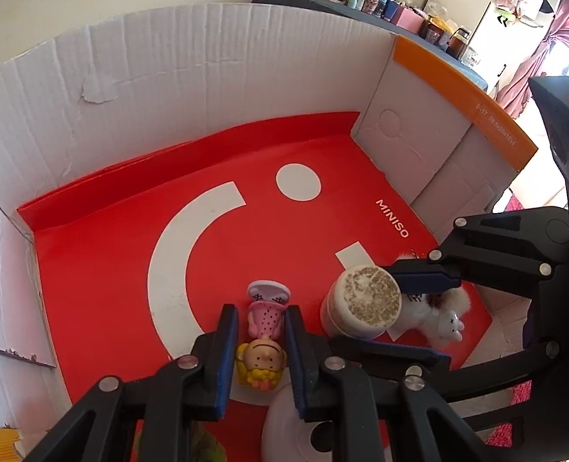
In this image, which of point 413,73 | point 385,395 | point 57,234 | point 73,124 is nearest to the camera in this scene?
point 385,395

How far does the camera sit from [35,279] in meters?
0.098

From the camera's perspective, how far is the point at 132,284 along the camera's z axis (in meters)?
0.118

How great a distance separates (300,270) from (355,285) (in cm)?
4.0

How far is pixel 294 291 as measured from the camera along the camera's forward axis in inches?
5.53

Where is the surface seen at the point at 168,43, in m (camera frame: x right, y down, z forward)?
(-0.052, -0.090, 0.093)

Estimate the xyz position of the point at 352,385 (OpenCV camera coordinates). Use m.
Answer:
(0.021, 0.044, 0.066)

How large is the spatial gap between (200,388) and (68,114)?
0.425 feet

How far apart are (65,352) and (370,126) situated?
267 mm

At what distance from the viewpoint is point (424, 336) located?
13.2cm

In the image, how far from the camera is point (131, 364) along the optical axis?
9.8 centimetres

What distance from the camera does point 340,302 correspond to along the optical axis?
0.112m

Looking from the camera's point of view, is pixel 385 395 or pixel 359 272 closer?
pixel 385 395

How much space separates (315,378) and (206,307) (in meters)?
0.071

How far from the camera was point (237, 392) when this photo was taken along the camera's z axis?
10.5 centimetres

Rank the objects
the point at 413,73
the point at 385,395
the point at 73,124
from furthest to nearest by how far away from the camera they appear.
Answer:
the point at 413,73 → the point at 73,124 → the point at 385,395

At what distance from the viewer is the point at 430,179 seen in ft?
0.590

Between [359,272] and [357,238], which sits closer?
[359,272]

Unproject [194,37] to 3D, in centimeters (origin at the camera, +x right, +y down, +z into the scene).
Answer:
(-4.0, -9.5, 9.8)

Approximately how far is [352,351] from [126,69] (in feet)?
0.548

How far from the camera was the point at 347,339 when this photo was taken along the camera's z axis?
113 mm

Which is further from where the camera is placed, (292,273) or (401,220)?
(401,220)

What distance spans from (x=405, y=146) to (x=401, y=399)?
0.183 metres
